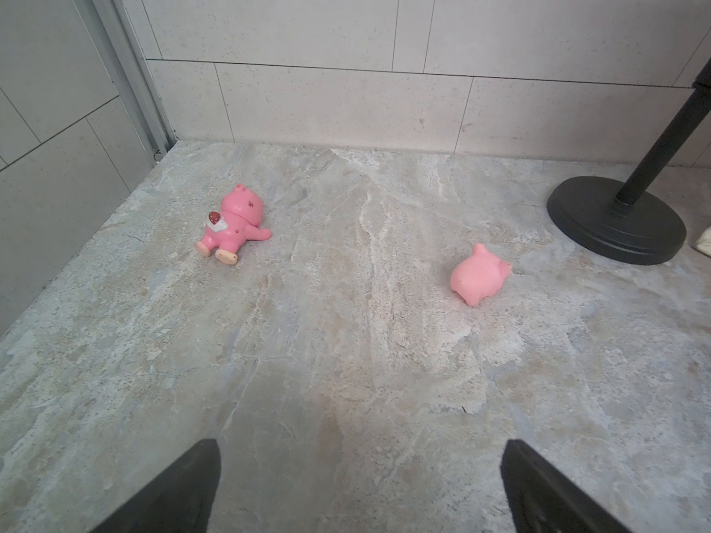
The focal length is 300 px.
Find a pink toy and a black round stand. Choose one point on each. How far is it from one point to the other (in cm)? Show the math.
Pink toy: at (233, 224), depth: about 24.0 cm
Black round stand: at (636, 234), depth: about 26.3 cm
Gap in the image plane: about 34.7 cm
Depth gap = 26.3 - 24.0 = 2.3 cm
Distance = sqrt(gap in the image plane^2 + depth gap^2) = sqrt(34.7^2 + 2.3^2) = 34.8 cm
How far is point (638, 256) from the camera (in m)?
0.26
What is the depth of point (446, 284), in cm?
23.8
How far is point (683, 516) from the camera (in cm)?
14.6
